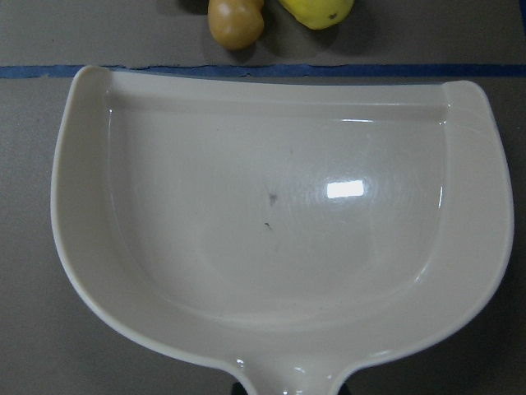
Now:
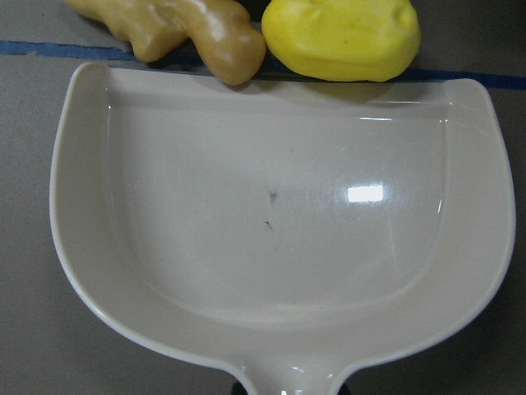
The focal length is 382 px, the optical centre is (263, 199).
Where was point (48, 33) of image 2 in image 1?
[58, 56]
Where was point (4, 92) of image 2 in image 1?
[21, 112]
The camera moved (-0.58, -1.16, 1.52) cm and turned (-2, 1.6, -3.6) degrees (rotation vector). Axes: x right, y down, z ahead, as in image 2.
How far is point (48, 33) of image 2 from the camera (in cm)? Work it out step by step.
In image 1: (58, 56)
Lens distortion: small
Without the rotation = (58, 56) rotated by (2, -1.6, 3.6) degrees = (51, 25)
Parallax in y = 25 − 33 = -8 px, too small to triangulate
Estimated depth ≈ 24.5 cm
